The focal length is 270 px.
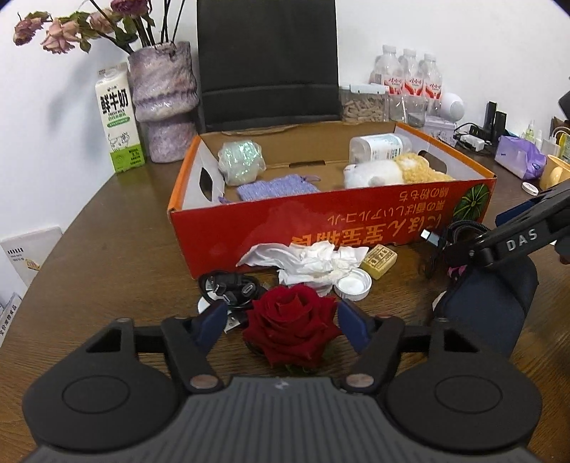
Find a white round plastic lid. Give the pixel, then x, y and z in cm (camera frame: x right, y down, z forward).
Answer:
[352, 285], at (5.4, 3.6, 20.0)

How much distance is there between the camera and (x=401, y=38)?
18.50 inches

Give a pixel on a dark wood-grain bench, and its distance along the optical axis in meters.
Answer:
[106,228], 0.311 meters

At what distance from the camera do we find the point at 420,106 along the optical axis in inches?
20.52

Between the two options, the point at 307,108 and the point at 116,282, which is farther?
the point at 307,108

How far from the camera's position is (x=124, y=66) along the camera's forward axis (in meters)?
0.388

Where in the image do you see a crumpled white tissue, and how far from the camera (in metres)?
[306,263], 0.185 metres

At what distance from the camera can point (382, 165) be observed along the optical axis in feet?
0.928

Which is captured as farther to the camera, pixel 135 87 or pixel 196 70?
pixel 196 70

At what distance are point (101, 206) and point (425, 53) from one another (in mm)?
807

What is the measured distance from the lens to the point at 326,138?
39.9 centimetres

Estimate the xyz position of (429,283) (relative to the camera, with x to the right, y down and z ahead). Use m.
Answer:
(0.129, 0.040, 0.206)

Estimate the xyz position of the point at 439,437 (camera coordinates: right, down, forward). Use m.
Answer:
(0.031, 0.040, 0.035)

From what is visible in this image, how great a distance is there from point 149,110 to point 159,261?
329 millimetres

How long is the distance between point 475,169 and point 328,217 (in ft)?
0.695

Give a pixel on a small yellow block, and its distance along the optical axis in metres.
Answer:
[378,261], 0.217 metres

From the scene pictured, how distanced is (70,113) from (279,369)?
0.745m

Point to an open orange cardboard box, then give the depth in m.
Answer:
(320, 221), 0.206 m

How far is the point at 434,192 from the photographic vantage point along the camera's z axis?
0.210 metres

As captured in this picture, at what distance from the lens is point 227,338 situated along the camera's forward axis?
0.178 metres

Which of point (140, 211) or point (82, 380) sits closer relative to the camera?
point (82, 380)

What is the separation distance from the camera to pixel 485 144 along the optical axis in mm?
543
